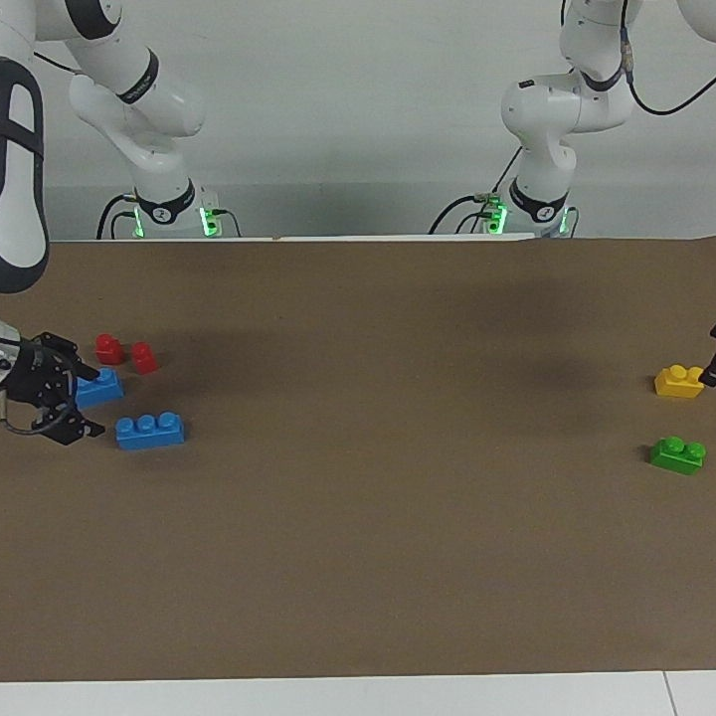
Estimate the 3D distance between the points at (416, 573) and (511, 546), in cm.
14.6
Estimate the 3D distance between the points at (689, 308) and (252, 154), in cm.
125.2
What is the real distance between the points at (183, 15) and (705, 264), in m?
1.31
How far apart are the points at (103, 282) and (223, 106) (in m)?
0.76
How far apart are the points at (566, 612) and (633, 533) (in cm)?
16.2
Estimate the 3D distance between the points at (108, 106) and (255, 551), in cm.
81.6
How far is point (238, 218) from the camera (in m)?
1.98
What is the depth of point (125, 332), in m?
1.10
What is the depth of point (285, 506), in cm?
91.7
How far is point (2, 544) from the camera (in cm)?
87.4
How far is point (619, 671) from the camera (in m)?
0.79
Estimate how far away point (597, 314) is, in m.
1.14
